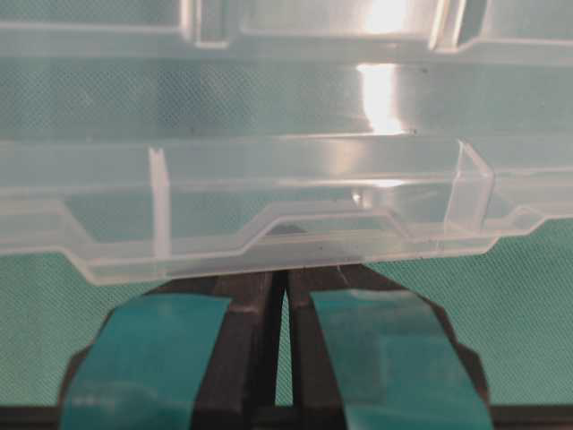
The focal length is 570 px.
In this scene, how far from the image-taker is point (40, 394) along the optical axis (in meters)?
0.227

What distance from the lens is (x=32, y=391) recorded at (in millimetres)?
226

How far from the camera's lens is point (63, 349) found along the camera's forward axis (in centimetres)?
22.0

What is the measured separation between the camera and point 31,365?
222 mm

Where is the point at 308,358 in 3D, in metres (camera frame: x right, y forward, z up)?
(0.004, 0.076, -0.020)

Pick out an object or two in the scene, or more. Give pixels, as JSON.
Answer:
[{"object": "lid", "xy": [269, 206]}]

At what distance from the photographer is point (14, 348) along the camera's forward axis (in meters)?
0.218

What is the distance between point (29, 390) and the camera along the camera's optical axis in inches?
8.89

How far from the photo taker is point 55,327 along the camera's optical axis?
216 mm

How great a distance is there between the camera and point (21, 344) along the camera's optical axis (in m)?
0.218
